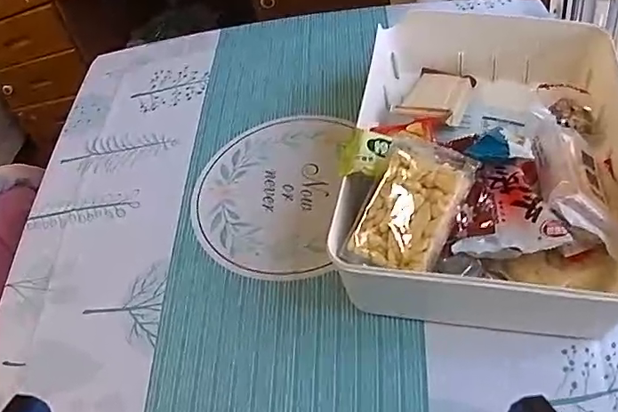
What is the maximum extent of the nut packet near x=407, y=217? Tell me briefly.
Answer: That's around 97 mm.
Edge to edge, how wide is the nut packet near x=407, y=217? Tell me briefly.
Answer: 63 mm or so.
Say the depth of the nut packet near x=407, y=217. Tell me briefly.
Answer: That's 380 mm.
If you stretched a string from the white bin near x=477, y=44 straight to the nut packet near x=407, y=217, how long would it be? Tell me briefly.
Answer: Estimated: 283 mm.
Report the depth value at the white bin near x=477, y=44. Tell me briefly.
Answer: The white bin near x=477, y=44 sits about 539 mm away.
